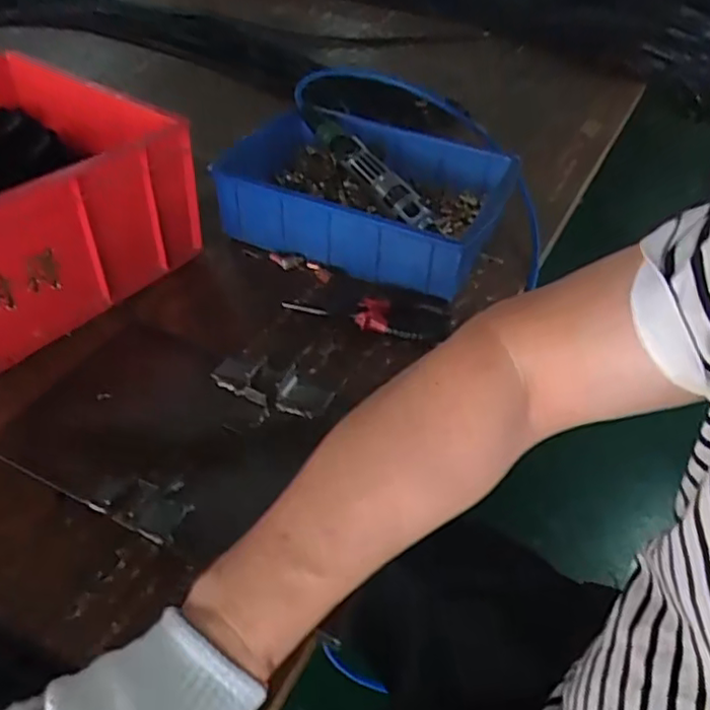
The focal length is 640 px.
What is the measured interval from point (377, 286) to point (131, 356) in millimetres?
251

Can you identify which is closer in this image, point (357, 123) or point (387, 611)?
point (387, 611)

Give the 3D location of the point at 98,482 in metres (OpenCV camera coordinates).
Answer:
(-0.183, 0.091, 0.455)

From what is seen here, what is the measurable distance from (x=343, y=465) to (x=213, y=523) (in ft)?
0.426

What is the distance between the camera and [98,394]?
0.507 meters

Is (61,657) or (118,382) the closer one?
(61,657)

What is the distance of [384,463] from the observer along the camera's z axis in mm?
361

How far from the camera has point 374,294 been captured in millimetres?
642

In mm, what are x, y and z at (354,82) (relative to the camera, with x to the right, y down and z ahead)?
(-1, -351, 821)

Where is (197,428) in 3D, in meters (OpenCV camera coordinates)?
(-0.121, 0.056, 0.487)

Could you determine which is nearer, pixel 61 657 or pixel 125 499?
pixel 61 657

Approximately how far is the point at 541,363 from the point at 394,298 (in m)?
0.272

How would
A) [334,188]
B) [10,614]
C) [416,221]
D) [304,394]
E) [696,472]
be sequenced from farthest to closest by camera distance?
1. [334,188]
2. [416,221]
3. [304,394]
4. [10,614]
5. [696,472]

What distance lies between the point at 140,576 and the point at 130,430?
0.369ft

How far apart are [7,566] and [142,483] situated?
3.82 inches

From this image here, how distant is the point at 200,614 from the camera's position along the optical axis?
1.112 ft

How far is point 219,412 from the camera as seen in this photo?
0.501 metres

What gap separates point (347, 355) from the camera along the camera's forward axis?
0.588m

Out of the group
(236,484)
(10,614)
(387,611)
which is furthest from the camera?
(387,611)

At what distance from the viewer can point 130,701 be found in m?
0.297

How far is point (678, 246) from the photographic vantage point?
0.322m

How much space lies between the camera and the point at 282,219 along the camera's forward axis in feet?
2.101

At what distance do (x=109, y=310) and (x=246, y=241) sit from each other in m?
0.170
